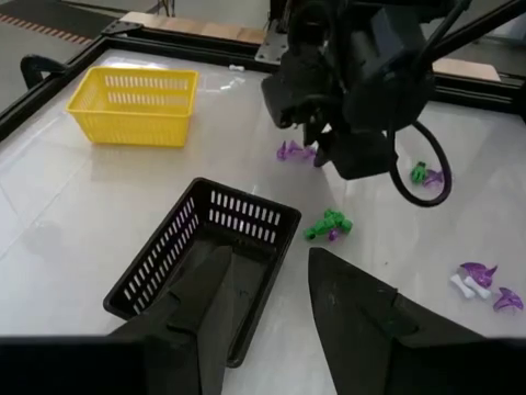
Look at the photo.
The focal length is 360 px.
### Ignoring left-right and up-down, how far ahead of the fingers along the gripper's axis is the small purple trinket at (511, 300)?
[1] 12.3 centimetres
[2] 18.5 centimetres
[2] 18.5 centimetres

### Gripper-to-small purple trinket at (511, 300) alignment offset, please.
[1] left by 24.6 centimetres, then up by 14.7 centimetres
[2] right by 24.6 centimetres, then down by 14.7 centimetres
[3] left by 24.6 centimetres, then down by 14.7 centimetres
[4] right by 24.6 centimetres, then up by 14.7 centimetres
[2] right by 24.6 centimetres, then down by 14.7 centimetres

